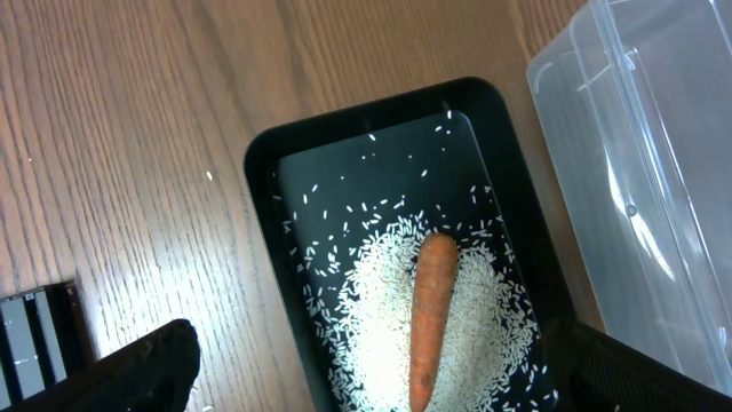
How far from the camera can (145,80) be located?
273 mm

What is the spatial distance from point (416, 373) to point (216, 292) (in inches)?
6.02

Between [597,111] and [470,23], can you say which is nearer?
[597,111]

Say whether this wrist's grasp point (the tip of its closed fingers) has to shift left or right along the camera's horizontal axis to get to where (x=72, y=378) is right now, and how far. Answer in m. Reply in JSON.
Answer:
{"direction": "left", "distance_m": 0.050}

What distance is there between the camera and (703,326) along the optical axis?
0.662 feet

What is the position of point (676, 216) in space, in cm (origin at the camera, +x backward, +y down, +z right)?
(-20.7, 0.6, 17.3)

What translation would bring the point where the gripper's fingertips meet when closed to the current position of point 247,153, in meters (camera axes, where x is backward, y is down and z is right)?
(-0.142, -0.068, -0.077)

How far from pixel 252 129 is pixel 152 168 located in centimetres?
7.6

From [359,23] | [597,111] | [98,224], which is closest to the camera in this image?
[597,111]

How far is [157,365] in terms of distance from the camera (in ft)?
0.26

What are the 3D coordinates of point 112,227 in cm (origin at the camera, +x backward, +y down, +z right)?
(-26.0, 1.4, -18.1)

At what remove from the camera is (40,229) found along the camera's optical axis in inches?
10.03

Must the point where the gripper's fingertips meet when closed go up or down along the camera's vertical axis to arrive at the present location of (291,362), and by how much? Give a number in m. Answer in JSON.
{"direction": "down", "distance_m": 0.078}

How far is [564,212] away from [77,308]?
37.0cm

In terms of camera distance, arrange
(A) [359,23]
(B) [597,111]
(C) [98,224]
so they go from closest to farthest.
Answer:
1. (B) [597,111]
2. (C) [98,224]
3. (A) [359,23]

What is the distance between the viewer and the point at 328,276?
0.898 ft

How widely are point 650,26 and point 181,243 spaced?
1.304ft

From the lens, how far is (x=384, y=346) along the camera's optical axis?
273 millimetres

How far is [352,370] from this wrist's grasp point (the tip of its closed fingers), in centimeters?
19.4

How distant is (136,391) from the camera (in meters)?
0.07

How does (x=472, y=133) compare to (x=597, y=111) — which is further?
(x=472, y=133)

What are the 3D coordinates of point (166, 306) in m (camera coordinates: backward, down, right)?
(-0.260, 0.070, -0.143)

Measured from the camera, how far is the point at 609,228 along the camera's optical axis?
0.26 m

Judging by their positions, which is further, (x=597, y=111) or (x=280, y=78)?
(x=280, y=78)

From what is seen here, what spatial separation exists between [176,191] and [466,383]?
0.844 ft

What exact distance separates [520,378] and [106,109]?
0.37m

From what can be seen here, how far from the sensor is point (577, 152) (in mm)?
271
